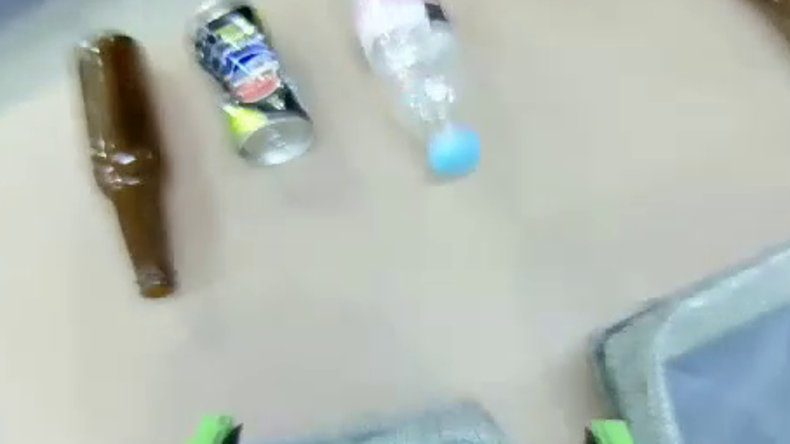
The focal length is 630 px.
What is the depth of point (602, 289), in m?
0.39
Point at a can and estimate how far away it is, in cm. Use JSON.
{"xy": [261, 108], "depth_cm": 39.1}
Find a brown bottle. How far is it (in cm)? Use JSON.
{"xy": [127, 166], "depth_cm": 39.5}
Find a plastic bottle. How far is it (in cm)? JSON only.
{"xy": [406, 33], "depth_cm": 38.4}
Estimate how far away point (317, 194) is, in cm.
42.2
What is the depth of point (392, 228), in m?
0.41
